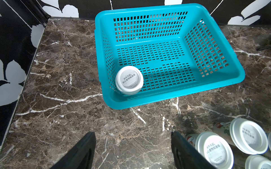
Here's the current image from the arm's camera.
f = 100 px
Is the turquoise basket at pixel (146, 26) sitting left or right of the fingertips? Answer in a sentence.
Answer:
In the photo, the turquoise basket at pixel (146, 26) is found to the right of the gripper.
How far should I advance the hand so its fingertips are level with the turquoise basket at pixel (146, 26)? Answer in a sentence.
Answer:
Depth-wise, along the approach, the turquoise basket at pixel (146, 26) lies in front of the fingers by 31 cm.
